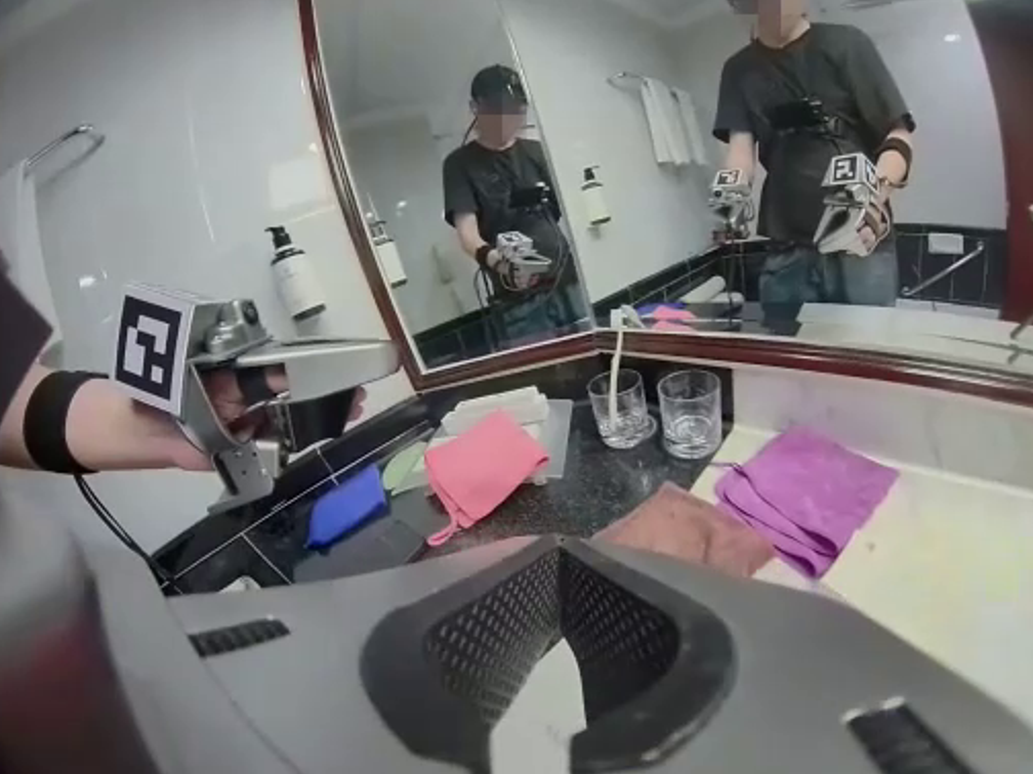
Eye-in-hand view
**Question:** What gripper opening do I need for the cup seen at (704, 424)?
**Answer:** 72 millimetres

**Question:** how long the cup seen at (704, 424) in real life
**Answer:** 111 millimetres

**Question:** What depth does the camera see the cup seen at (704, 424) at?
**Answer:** 356 millimetres

